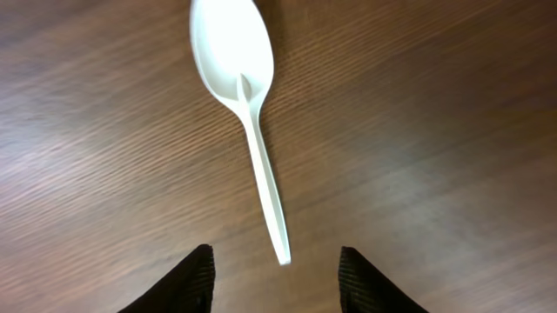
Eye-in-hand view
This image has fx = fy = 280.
[request] How far from the camera would you say the white spoon at pixel [231, 43] is? Use mm.
[reply] 143
[request] What left-right and up-down translation of the end effector aligns it with the white spoon at pixel [231, 43], leaving depth alone? Use mm.
[reply] left: 23 and up: 63
